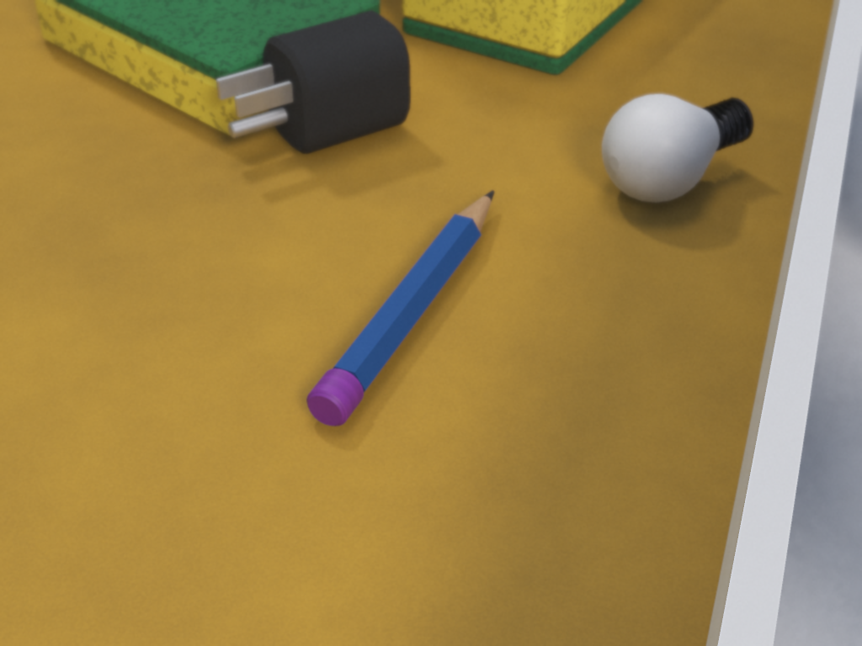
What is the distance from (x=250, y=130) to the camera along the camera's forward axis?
37.4 centimetres

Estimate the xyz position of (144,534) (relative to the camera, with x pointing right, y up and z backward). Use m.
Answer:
(-0.061, -0.045, -0.265)

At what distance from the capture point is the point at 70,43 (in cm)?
43.1

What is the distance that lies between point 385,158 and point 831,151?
0.555ft

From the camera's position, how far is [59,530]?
0.872 ft

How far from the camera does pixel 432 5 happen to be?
0.435m

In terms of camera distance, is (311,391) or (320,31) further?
(320,31)

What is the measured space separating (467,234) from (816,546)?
0.127 m

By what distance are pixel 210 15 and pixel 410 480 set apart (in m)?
0.198

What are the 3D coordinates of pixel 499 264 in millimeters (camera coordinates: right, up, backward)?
(19, 16, -340)

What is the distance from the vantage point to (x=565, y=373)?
0.305 metres

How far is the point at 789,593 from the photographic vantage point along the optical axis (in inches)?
9.79

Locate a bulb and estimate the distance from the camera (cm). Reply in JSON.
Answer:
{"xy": [669, 143], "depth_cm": 34.2}

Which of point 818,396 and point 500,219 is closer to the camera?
point 818,396

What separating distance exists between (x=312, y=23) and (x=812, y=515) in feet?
0.746

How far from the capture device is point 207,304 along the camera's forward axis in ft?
1.071

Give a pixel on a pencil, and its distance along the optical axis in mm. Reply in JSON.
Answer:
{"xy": [396, 318], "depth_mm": 306}

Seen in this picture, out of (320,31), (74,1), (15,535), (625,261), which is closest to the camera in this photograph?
(15,535)

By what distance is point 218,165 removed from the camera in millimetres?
380
